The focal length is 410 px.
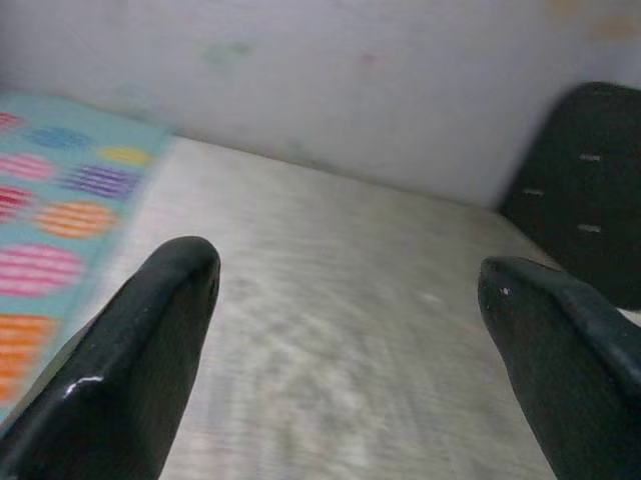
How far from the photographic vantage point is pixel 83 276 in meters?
0.642

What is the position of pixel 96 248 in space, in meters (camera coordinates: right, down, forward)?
(-0.396, 0.017, 0.708)

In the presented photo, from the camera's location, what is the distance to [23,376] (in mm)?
475

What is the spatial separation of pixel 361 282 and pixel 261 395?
1.243 ft

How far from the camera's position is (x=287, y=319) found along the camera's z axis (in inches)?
27.74

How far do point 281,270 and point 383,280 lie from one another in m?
0.233

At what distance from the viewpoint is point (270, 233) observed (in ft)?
3.073

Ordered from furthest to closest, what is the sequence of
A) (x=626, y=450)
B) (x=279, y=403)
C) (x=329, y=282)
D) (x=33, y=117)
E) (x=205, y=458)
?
1. (x=33, y=117)
2. (x=329, y=282)
3. (x=279, y=403)
4. (x=205, y=458)
5. (x=626, y=450)

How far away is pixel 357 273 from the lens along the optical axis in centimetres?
89.9

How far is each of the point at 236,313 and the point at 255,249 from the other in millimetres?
208

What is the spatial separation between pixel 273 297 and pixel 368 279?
9.43 inches

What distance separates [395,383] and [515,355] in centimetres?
60.5

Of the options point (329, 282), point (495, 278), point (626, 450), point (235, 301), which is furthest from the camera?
point (329, 282)

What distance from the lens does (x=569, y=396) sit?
0.226 feet

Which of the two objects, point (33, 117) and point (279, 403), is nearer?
point (279, 403)

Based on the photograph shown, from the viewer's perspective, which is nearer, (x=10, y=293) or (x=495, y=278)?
(x=495, y=278)

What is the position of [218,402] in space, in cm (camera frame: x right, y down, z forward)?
(-13.6, 21.3, 52.5)

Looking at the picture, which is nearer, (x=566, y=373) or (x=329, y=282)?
(x=566, y=373)

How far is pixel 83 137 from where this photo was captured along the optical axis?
41.11 inches

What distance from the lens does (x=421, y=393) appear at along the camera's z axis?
2.123ft

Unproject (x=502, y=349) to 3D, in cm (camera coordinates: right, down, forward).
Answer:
(4.0, 2.5, 9.1)

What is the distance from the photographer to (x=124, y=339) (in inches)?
2.44
